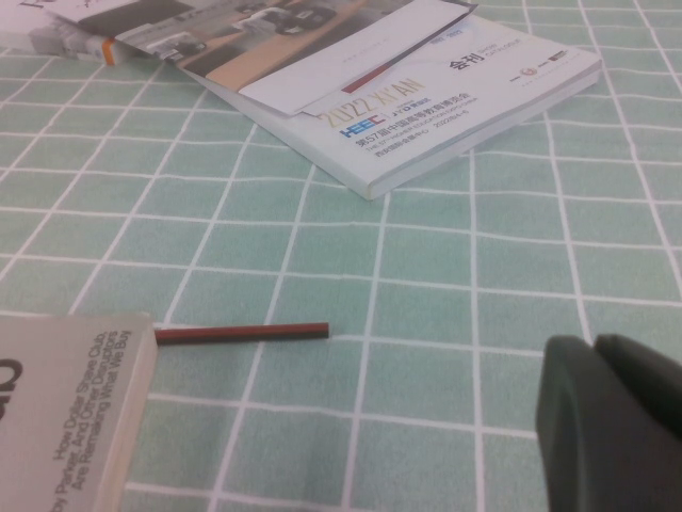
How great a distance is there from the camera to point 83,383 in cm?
24.9

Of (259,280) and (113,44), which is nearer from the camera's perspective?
(259,280)

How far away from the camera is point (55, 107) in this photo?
471mm

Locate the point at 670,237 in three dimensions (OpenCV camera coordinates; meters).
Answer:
(0.172, -0.013, 0.331)

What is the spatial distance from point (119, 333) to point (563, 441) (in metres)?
0.21

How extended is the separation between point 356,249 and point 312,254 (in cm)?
2.3

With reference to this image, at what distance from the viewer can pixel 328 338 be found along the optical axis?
290 mm

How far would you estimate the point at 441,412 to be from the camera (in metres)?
0.26

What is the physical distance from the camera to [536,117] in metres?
0.42

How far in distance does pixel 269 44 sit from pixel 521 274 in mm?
273

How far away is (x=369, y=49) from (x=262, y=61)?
0.254ft

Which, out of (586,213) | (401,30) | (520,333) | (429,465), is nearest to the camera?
(429,465)

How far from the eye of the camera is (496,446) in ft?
0.81

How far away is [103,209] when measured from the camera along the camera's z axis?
37.5 cm

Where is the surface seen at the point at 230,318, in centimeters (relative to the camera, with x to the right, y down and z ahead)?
(-4.8, 2.6, 30.4)

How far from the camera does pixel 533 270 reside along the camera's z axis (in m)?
0.32

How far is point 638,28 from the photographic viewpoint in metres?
0.52

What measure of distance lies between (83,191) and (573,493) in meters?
0.35

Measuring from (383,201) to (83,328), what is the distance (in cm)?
17.4

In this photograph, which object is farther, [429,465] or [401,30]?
[401,30]

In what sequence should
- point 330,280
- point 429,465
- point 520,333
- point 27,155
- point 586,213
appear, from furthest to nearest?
point 27,155, point 586,213, point 330,280, point 520,333, point 429,465

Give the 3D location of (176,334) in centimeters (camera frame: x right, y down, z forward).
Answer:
(-7.0, 3.2, 29.0)

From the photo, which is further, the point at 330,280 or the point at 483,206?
the point at 483,206
